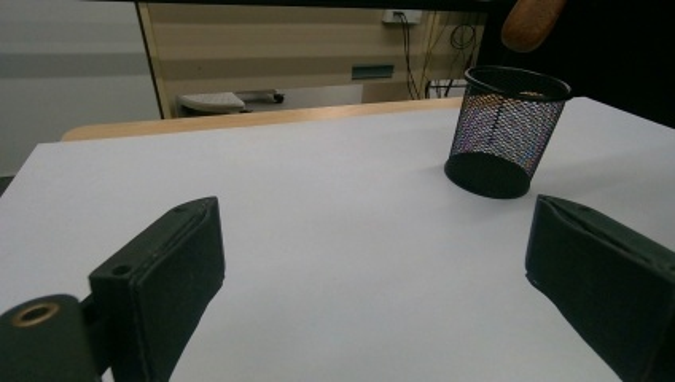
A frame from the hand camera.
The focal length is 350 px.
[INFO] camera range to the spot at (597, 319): 7 cm
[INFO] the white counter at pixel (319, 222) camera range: 27 cm
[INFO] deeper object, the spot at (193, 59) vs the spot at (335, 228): the spot at (193, 59)
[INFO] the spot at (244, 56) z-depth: 135 cm
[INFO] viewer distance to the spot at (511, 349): 19 cm
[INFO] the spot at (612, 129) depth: 48 cm
